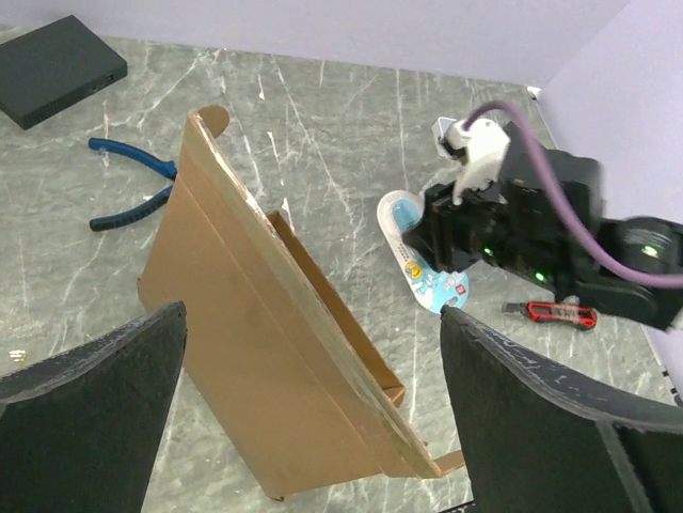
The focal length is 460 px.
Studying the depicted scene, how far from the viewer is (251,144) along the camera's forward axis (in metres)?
0.661

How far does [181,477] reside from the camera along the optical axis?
45.8 cm

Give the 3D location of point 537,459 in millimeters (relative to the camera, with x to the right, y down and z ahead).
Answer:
(34, 35, 80)

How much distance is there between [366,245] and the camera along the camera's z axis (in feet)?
2.173

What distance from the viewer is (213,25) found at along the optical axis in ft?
2.237

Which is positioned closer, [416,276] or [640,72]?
[416,276]

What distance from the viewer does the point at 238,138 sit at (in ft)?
2.155

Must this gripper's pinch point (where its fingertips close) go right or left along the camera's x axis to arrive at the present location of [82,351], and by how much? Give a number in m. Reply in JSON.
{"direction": "left", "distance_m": 0.047}

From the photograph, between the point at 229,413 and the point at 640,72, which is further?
the point at 640,72

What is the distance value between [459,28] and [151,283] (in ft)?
2.255

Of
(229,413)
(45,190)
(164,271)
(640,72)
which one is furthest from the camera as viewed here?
(640,72)

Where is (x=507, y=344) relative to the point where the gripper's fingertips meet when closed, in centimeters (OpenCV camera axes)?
(4.8, 0.2, -4.1)

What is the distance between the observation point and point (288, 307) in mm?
292

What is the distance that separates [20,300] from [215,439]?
0.819ft

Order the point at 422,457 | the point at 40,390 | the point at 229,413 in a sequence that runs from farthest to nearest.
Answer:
the point at 229,413
the point at 422,457
the point at 40,390

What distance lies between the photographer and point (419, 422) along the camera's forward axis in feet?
1.902

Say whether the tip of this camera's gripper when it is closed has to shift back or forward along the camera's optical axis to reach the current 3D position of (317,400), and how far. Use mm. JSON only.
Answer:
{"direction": "forward", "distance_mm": 169}

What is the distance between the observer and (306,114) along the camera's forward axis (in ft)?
2.381

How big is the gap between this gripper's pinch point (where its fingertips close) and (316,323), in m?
0.125

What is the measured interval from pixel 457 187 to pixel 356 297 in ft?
0.754

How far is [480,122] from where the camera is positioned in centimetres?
43.5

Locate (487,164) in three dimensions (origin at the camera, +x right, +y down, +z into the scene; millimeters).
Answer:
(134, -85, 427)

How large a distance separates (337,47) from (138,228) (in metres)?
0.462

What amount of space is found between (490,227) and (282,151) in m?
0.352

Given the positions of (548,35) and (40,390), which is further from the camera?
(548,35)

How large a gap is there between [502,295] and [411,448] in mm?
511

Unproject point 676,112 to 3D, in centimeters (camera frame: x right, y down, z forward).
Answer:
(56.9, -24.4, 79.1)
